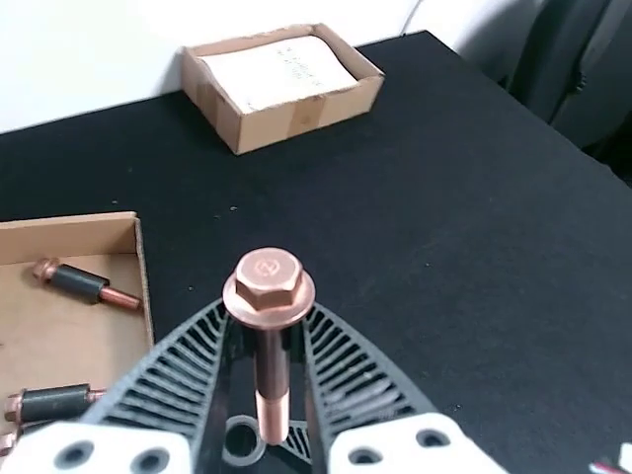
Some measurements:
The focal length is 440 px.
**Check the length of the cardboard box seen at x=247, y=132.
[A] 145 millimetres
[B] 95 millimetres
[C] 222 millimetres**
C

**Tell me the distance between the copper bolt seen at x=269, y=291 and the cardboard box seen at x=247, y=132.
[A] 386 millimetres
[B] 604 millimetres**
A

**Now determine: the cardboard box seen at x=247, y=132 or the copper bolt seen at x=269, y=291, which is farther from the camera?
[A] the cardboard box
[B] the copper bolt**
A

